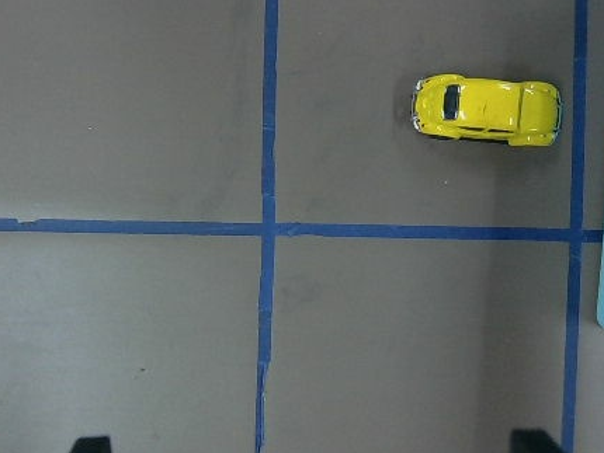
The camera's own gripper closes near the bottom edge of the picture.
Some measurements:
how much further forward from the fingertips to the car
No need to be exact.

0.32 meters.

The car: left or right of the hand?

Right.

